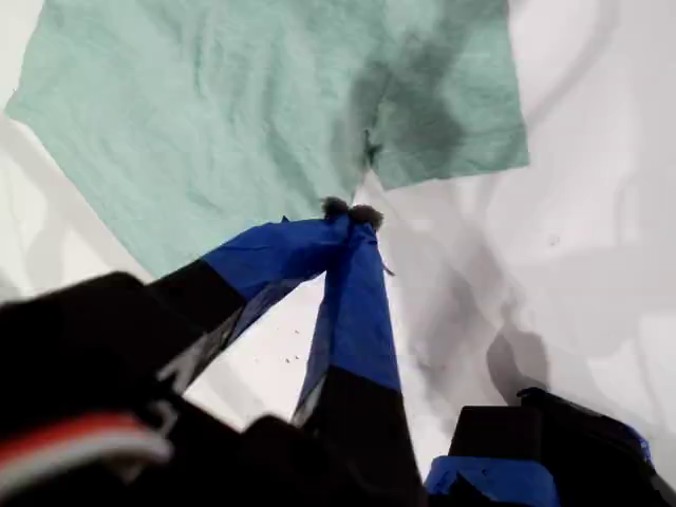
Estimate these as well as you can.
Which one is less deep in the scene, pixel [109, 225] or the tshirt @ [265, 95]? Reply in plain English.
When pixel [109, 225] and the tshirt @ [265, 95] are compared by distance to the camera, the closer is the tshirt @ [265, 95].
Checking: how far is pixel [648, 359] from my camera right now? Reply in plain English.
The estimated depth of pixel [648, 359] from the camera is 274 millimeters.
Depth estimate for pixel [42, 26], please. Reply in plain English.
From the lens, pixel [42, 26] is about 370 millimeters away.
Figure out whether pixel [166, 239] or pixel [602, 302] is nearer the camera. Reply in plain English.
In the depth comparison of pixel [602, 302] and pixel [166, 239], the closer one is pixel [602, 302].
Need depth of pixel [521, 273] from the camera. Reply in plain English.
The depth at pixel [521, 273] is 300 millimeters.
